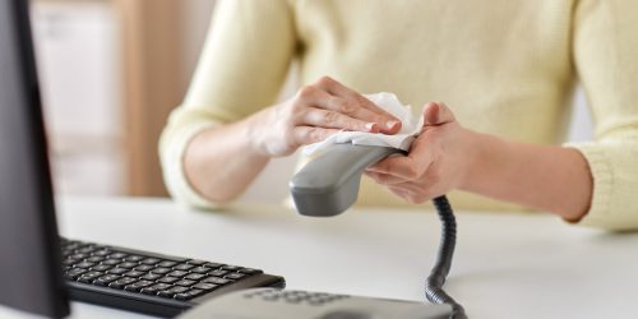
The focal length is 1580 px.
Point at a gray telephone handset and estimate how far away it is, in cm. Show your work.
Position in the image: (333, 179)
Opposite edges: (296, 206), (389, 147)
Span in the image = √((389 - 296)² + (206 - 147)²) = 110 px
Real span ≈ 11.5 cm
Distance from the camera = focal length × real span / span in the image = 1580 × 11.5 / 110 = 165.2 cm
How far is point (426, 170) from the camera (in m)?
2.010
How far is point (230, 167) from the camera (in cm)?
244.1
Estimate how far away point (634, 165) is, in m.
2.306
